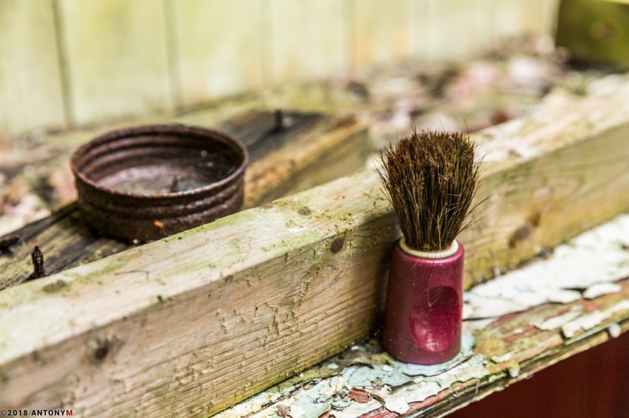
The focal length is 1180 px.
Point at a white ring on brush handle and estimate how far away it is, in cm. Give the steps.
Position in the image: (429, 253)
Endpoints: (400, 247), (455, 252)
Size in the image = √((455 − 400)² + (252 − 247)²) = 55 px
Real size ≈ 2.5 cm
Depth = focal length × real size / size in the image = 1180 × 2.5 / 55 = 53.6 cm
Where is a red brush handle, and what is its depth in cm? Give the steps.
Position in the image: (423, 307)
Endpoints: (419, 363), (427, 258)
Size in the image = √((427 − 419)² + (363 − 258)²) = 105 px
Real size ≈ 4.8 cm
Depth = focal length × real size / size in the image = 1180 × 4.8 / 105 = 53.9 cm
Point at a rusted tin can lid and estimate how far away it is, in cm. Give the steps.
Position in the image: (158, 180)
Endpoints: (77, 189), (244, 169)
Size in the image = √((244 − 77)² + (189 − 169)²) = 168 px
Real size ≈ 8.6 cm
Depth = focal length × real size / size in the image = 1180 × 8.6 / 168 = 60.4 cm
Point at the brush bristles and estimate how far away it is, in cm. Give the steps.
Position in the image: (431, 186)
Endpoints: (428, 250), (432, 131)
Size in the image = √((432 − 428)² + (250 − 131)²) = 119 px
Real size ≈ 5.2 cm
Depth = focal length × real size / size in the image = 1180 × 5.2 / 119 = 51.6 cm
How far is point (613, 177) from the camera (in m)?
0.671
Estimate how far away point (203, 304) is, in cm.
49.0
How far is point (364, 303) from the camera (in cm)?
56.1
